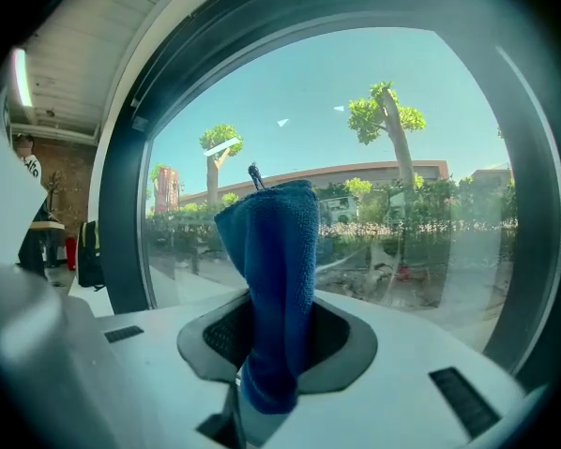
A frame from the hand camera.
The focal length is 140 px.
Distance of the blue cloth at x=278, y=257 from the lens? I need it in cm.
8
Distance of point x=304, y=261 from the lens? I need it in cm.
7
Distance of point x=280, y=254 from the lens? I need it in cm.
8
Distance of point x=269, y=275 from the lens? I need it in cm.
8
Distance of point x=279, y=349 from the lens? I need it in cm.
8
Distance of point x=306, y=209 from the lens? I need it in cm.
8
